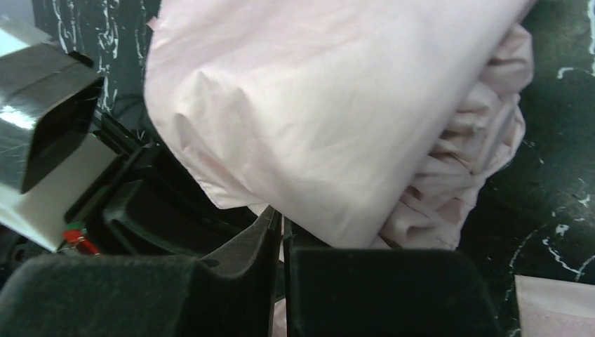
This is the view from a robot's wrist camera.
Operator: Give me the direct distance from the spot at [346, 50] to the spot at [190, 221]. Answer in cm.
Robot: about 11.2 cm
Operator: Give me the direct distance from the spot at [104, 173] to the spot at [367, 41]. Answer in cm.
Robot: about 13.3 cm
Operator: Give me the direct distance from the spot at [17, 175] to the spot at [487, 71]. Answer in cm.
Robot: about 15.9 cm
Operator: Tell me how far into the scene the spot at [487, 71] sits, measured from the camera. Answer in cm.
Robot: about 9.2 cm
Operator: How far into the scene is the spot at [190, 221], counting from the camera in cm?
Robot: about 15.2 cm
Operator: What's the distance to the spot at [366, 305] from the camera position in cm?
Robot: about 3.0 cm
